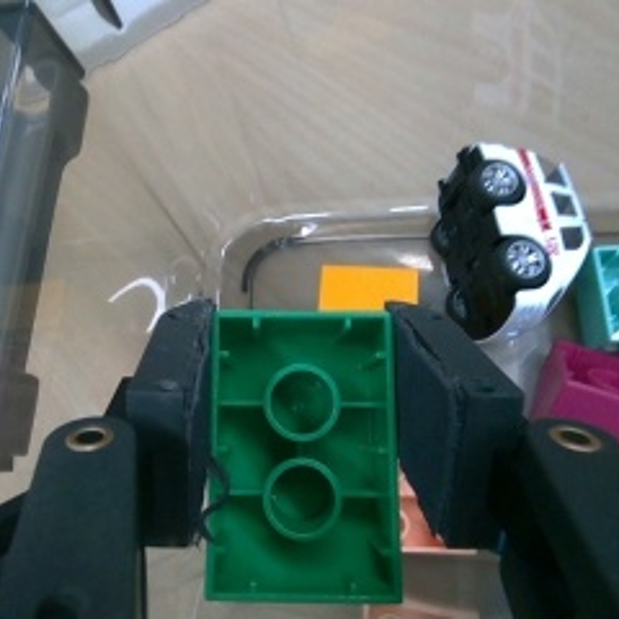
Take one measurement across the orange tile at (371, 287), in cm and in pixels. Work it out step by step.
True span: about 3.2 cm
Opposite edges: (318, 287), (419, 287)
Span in pixels = 419 - 318 = 101 px
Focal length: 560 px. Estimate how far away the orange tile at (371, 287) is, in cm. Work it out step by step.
Distance from the camera = focal length * true span / span in pixels = 560 * 3.2 / 101 = 17.7 cm
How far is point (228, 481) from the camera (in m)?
0.089
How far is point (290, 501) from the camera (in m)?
0.090
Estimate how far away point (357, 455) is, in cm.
9.2
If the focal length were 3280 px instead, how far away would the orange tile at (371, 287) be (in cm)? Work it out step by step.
Distance from the camera = focal length * true span / span in pixels = 3280 * 3.2 / 101 = 103.9 cm
